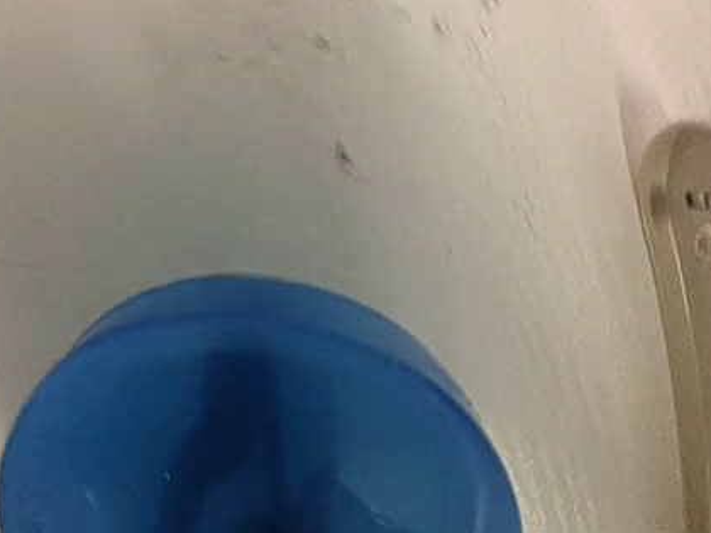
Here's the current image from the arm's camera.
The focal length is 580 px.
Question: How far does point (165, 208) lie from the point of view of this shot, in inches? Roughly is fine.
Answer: 4 inches.

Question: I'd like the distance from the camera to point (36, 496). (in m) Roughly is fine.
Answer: 0.06 meters.

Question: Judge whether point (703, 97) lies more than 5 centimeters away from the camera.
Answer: Yes.

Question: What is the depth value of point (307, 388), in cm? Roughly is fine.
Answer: 6 centimeters.

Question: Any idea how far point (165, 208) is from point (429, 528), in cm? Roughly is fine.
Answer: 7 centimeters.

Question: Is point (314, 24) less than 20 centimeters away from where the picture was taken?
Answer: Yes.

